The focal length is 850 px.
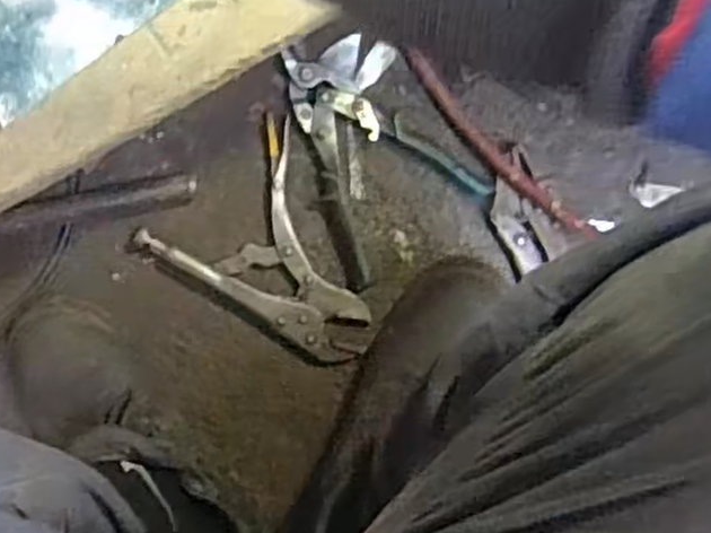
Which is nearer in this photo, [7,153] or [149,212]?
[7,153]

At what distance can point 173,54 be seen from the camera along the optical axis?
0.462 m

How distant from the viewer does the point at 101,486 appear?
54.8cm

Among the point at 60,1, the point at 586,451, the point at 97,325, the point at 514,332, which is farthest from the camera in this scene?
the point at 97,325

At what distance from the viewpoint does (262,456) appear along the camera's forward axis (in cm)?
75.6

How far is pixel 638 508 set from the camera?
1.187ft

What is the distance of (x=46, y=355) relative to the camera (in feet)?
2.262

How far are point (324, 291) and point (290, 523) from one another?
206mm

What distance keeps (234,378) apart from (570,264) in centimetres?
42.0

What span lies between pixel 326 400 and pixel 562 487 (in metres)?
0.411

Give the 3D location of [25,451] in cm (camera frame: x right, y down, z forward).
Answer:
(-20.3, 11.3, 50.6)

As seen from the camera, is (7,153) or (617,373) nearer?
(617,373)

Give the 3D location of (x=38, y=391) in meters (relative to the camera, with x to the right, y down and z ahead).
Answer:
(-0.265, 0.104, 0.689)

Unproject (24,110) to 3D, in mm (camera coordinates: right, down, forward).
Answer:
(-182, -85, 450)

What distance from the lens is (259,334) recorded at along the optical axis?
2.513ft

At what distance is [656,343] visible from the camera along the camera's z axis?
1.205 ft

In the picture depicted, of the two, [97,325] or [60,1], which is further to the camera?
[97,325]

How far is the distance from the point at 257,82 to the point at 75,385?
1.010ft

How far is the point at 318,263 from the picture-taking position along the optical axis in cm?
75.5

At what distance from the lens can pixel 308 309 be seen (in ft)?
2.456

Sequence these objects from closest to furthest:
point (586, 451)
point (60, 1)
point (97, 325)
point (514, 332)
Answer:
1. point (586, 451)
2. point (514, 332)
3. point (60, 1)
4. point (97, 325)

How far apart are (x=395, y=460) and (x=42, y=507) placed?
0.223 metres
